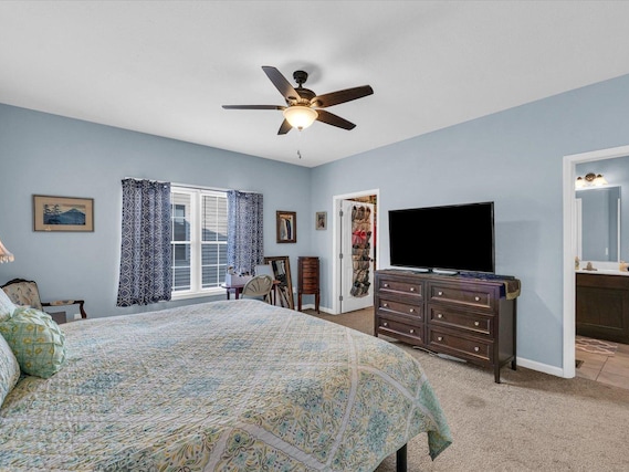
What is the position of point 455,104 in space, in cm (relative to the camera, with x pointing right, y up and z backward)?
(150, 140, -332)

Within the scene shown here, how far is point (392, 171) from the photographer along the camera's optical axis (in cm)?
467

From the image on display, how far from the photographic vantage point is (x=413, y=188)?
439 cm

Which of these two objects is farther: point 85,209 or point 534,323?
point 85,209

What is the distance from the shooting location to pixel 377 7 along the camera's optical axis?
6.38 ft

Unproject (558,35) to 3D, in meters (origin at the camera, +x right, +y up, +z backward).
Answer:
(1.72, 1.41, -2.19)

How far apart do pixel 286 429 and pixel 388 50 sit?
8.38 feet

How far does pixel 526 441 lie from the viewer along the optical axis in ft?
6.92

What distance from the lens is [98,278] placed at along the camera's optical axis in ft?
13.0

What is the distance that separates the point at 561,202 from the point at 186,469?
366 centimetres

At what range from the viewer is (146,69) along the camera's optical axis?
2.65 metres

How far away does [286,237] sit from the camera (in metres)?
5.82

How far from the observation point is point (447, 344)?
11.1ft

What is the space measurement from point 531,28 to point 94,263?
4.91 meters

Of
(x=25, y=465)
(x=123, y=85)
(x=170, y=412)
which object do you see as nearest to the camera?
(x=25, y=465)

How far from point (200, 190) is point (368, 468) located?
4.40m

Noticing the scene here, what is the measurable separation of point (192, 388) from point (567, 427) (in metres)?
2.64

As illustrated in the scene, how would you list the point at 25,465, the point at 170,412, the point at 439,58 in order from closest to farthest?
1. the point at 25,465
2. the point at 170,412
3. the point at 439,58

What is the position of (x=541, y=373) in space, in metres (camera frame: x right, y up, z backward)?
(2.31, -1.40, -3.18)

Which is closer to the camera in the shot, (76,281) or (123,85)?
(123,85)

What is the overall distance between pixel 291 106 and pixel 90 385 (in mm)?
2179

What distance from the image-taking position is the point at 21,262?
3.51 m

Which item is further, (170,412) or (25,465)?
(170,412)
